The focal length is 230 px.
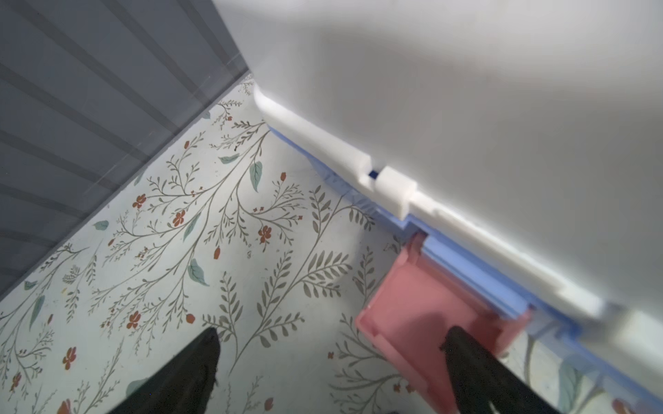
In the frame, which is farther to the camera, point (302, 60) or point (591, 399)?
point (591, 399)

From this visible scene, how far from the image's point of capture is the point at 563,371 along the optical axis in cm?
10.8

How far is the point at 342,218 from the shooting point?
175 millimetres

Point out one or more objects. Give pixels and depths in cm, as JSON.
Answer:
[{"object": "pink latch", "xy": [426, 308], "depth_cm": 9.4}]

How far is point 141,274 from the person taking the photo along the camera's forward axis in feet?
0.730

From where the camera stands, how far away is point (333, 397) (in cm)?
13.4

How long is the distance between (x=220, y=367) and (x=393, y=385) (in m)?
0.118

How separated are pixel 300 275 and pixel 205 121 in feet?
0.743

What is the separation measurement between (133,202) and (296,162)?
0.209 metres

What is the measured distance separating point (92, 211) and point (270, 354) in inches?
13.88

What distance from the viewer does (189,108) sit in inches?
12.65

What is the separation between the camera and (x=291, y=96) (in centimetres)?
8.8

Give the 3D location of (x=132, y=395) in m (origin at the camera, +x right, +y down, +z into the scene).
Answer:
(-0.053, 0.047, 0.062)

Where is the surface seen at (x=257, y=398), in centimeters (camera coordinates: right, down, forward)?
(-4.7, 11.4, 14.7)

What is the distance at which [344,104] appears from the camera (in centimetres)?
6.9

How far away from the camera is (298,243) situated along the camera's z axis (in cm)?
17.9

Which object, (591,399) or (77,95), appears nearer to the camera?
(591,399)

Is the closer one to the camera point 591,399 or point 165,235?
point 591,399
